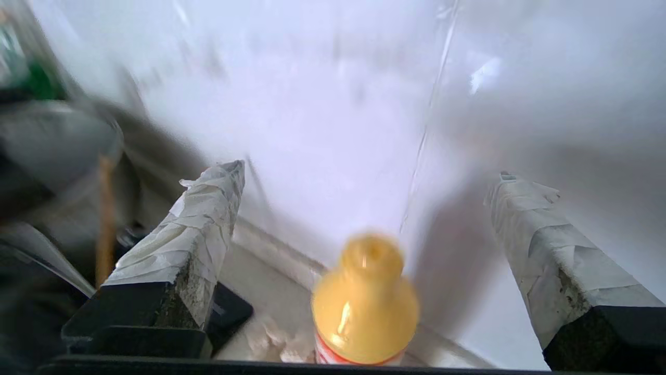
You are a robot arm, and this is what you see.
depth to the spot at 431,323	32.4 cm
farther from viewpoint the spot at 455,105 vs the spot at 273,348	The spot at 273,348
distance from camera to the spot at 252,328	32.5 cm
